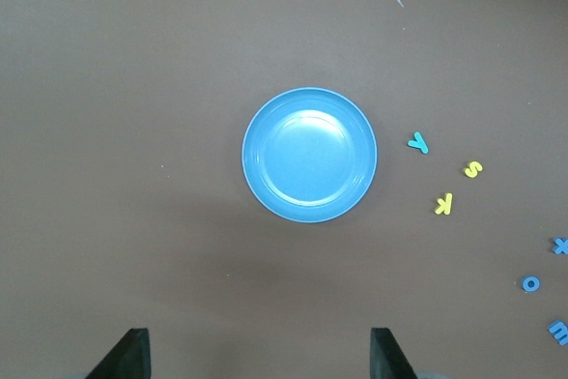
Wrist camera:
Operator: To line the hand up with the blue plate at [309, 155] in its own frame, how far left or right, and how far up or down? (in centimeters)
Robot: 4.7 cm right, 8.6 cm up
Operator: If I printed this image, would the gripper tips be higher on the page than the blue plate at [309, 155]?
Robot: no
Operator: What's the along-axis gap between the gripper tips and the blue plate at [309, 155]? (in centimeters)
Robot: 41.0 cm
